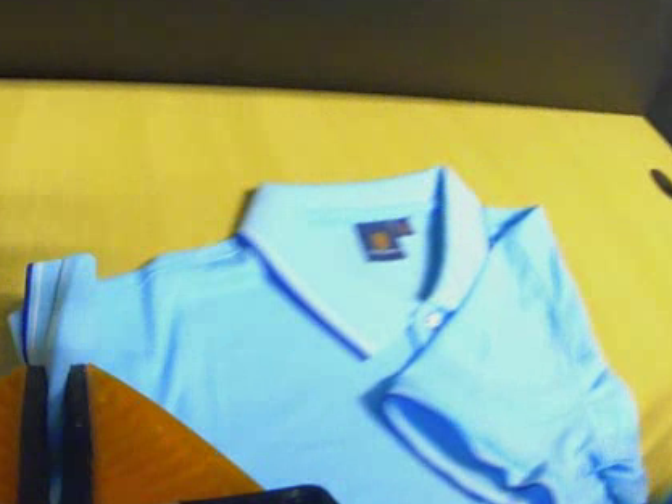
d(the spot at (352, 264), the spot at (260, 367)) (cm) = 8
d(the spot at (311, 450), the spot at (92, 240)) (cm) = 15
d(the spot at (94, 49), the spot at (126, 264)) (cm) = 16
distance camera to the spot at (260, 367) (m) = 0.22
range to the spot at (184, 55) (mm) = 292
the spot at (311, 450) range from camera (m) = 0.21
